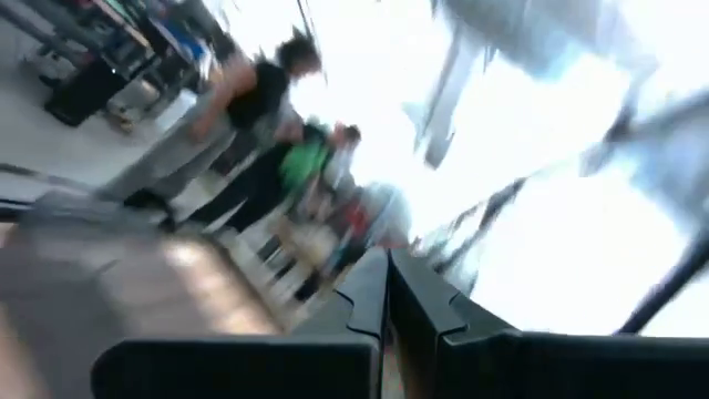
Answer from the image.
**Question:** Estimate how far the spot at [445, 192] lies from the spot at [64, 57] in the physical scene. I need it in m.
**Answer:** 3.55 m

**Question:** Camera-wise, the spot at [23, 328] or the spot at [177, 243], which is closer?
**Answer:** The spot at [23, 328] is in front.

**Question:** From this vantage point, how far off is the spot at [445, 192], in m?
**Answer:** Approximately 2.90 m.

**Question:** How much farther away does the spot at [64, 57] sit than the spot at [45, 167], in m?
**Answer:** Looks like 1.02 m.

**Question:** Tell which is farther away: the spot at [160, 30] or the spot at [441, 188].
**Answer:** The farther one is the spot at [160, 30].

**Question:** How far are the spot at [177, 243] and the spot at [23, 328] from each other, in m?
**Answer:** approx 0.39 m

